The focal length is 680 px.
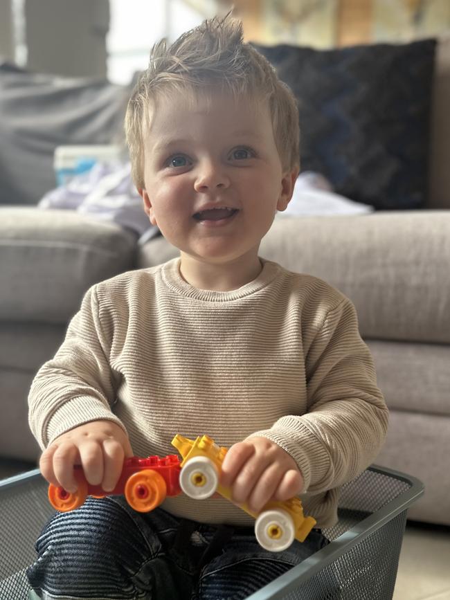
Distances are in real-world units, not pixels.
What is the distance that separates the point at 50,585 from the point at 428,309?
628 mm

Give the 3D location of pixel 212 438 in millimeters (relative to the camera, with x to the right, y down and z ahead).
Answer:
(-12, 134, 654)

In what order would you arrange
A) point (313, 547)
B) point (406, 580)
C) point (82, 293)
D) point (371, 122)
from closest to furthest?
1. point (313, 547)
2. point (406, 580)
3. point (82, 293)
4. point (371, 122)

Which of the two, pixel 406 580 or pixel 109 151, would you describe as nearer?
pixel 406 580

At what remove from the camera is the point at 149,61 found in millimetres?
714

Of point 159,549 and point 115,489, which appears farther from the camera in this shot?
point 159,549

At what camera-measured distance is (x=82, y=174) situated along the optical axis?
1605 millimetres

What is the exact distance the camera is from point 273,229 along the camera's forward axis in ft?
3.55

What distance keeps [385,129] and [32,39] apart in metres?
2.01

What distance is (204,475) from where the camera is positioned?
466mm

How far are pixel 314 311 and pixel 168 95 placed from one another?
261 mm

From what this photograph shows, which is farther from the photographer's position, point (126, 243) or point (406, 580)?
point (126, 243)

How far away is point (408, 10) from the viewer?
4293 mm

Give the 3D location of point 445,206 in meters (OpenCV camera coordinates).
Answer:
(0.49, -0.21, 1.52)

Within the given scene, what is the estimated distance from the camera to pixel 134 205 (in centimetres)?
133

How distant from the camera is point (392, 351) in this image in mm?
1021

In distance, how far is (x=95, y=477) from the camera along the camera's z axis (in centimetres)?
52

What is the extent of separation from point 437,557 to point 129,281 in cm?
60

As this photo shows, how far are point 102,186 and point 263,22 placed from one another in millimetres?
3697

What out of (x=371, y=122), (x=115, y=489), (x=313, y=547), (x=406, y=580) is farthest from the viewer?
(x=371, y=122)

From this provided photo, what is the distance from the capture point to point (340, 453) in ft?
1.92

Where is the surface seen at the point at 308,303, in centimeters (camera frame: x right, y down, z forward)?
(9, 0, 70)

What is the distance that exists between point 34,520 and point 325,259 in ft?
1.80
